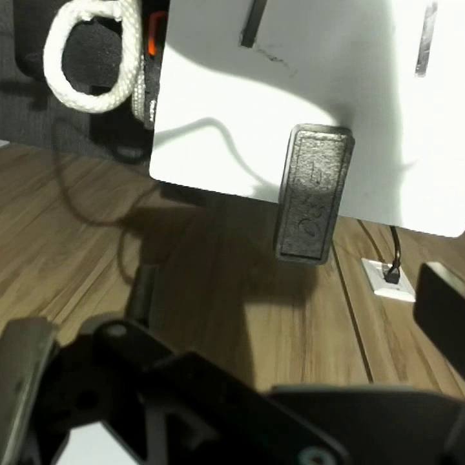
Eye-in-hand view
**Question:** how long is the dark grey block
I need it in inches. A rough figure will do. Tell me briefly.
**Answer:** 5 in or so.

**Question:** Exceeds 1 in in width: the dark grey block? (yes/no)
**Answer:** Yes.

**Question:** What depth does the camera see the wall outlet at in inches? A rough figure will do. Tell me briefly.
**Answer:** 37 in, roughly.

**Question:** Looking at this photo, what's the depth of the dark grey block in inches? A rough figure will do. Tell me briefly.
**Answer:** Around 16 in.

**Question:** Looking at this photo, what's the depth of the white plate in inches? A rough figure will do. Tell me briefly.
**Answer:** Depth: 17 in.

